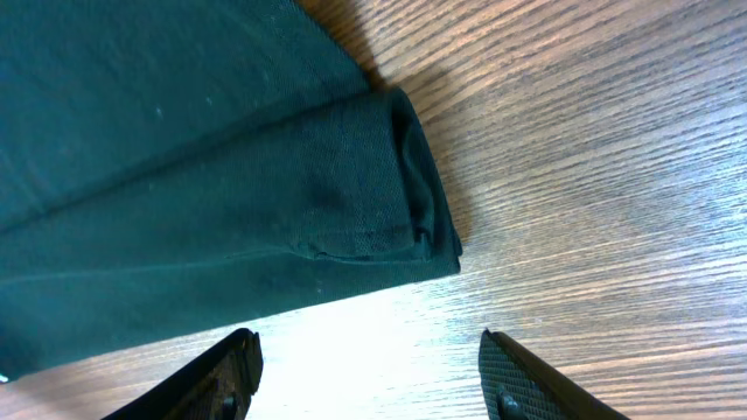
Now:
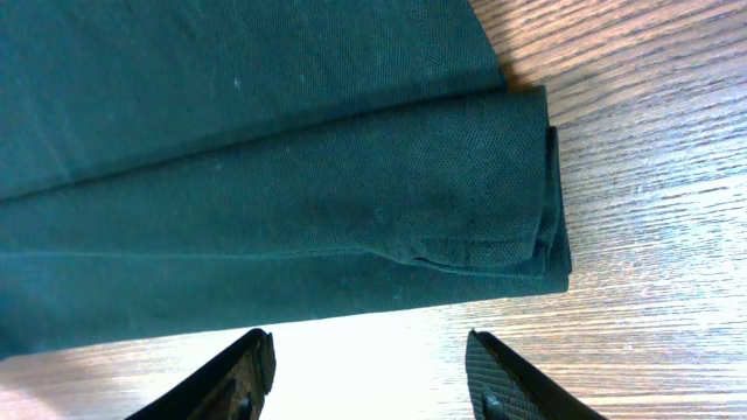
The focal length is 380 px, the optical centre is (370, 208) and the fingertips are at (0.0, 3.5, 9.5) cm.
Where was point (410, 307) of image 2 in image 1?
[333, 299]
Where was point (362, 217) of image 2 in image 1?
[268, 220]
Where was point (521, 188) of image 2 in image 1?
[383, 181]
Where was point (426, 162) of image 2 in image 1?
[308, 166]
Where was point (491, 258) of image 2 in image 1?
[374, 247]
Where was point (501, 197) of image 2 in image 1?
[370, 191]
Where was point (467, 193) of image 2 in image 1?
[345, 190]
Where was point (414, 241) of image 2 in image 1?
[312, 237]
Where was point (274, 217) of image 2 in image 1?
[202, 227]
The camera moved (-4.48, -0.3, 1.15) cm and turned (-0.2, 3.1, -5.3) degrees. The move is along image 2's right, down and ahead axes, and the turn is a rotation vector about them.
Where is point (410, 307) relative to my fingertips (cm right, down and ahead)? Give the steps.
Same point in image 1: (333, 299)
Lens distortion: small
Without the rotation = (333, 299) rotated by (0.2, -3.1, 5.3) degrees = (304, 293)
Disparity in x = 304 − 410 = -106 px
Pixels from centre = 304 − 370 = -66 px
Depth = (focal length × move right − pixels from centre × move ahead) ÷ disparity = (380 × (-4.48) − (-66) × 1.15) ÷ (-106) = (-1702.4 − (-75.9)) ÷ (-106) = -1626.5 ÷ (-106) = 15.3 cm
Right of the camera = (x − centre x) × depth ÷ focal length = (410 − 370) × 15.3 ÷ 380 = 1.6 cm
Down from the camera = (y − centre y) × depth ÷ focal length = (307 − 208) × 15.3 ÷ 380 = 4.0 cm
From the fingertips = (right, down, depth) − fingertips = (1.6, 4.0, 15.3) − (0.0, 3.5, 9.5) = (1.6, 0.5, 5.8) cm
Would the fingertips close on that exact spot? no
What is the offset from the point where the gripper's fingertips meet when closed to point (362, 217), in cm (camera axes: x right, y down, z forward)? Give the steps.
Same point in image 1: (268, 220)
Lens distortion: small
Without the rotation = (268, 220) rotated by (0.2, -3.1, 5.3) degrees = (245, 208)
Disparity in x = 245 − 362 = -117 px
Pixels from centre = 245 − 370 = -125 px
Depth = (focal length × move right − pixels from centre × move ahead) ÷ disparity = (380 × (-4.48) − (-125) × 1.15) ÷ (-117) = (-1702.4 − (-143.75)) ÷ (-117) = -1558.65 ÷ (-117) = 13.3 cm
Right of the camera = (x − centre x) × depth ÷ focal length = (362 − 370) × 13.3 ÷ 380 = -0.3 cm
Down from the camera = (y − centre y) × depth ÷ focal length = (217 − 208) × 13.3 ÷ 380 = 0.3 cm
From the fingertips = (right, down, depth) − fingertips = (-0.3, 0.3, 13.3) − (0.0, 3.5, 9.5) = (-0.3, -3.2, 3.8) cm
Would the fingertips close on that exact spot? no
